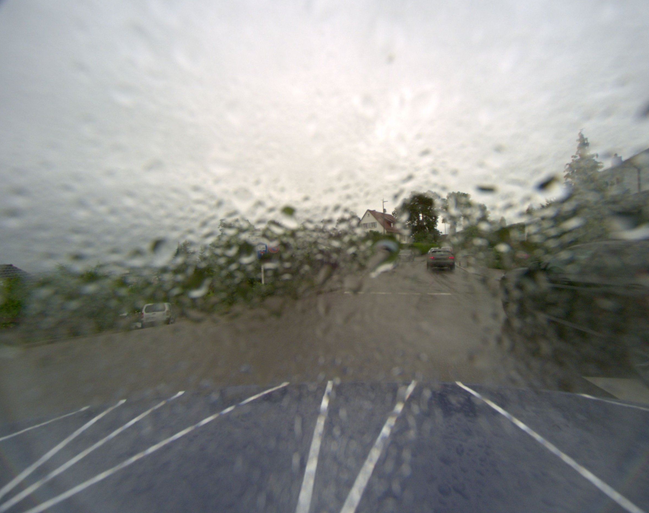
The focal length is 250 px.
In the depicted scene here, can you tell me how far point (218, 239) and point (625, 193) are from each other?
77.5 m

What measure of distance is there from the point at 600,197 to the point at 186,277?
7194 centimetres

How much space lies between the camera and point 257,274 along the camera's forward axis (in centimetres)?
1002

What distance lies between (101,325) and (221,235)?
2467 inches

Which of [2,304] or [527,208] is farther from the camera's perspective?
[527,208]

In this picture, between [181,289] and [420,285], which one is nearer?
[420,285]

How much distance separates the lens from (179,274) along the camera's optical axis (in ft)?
204

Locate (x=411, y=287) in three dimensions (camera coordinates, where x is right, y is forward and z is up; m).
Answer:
(3.92, 11.05, -1.41)

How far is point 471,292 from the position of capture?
31.3 feet

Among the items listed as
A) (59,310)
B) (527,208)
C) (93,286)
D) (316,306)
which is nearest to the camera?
(316,306)

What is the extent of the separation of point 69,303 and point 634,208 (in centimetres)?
3559

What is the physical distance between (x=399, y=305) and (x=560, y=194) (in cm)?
1822

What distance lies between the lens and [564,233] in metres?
12.6

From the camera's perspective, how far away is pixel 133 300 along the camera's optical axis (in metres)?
21.4

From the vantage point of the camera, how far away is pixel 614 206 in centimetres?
1561

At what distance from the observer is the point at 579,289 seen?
11.1 ft

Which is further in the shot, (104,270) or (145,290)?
(145,290)

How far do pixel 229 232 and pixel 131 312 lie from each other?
177 feet

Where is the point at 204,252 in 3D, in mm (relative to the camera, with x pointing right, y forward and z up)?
(-31079, 65772, 1033)

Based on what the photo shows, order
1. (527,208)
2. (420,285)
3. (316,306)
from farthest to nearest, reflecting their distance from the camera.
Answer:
(527,208), (420,285), (316,306)

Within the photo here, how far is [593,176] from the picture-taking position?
57.1ft

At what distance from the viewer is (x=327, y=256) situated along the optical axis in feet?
44.7

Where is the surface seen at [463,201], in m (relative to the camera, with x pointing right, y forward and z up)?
(44.33, 77.86, 17.56)
